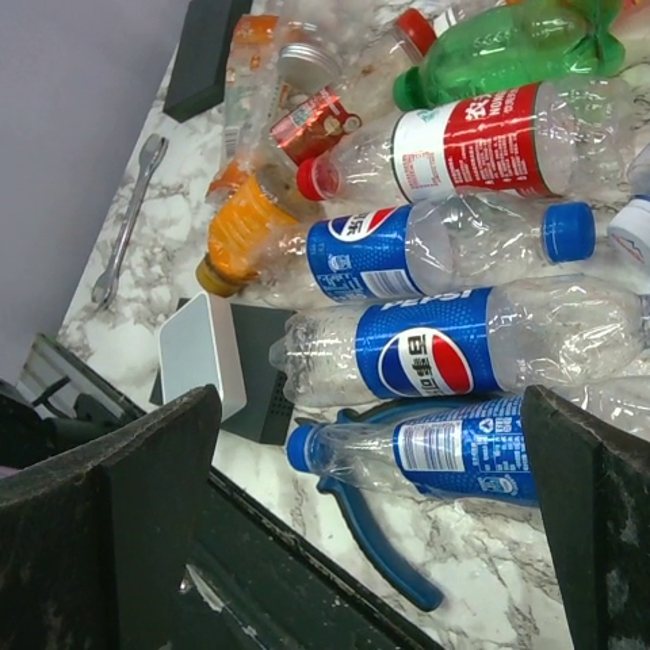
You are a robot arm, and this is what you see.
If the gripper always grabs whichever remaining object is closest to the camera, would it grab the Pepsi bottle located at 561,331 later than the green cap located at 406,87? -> no
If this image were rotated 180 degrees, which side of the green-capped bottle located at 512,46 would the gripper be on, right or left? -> right
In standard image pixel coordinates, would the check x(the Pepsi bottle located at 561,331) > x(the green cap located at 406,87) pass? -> yes
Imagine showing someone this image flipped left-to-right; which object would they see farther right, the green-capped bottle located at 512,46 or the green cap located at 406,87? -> the green cap
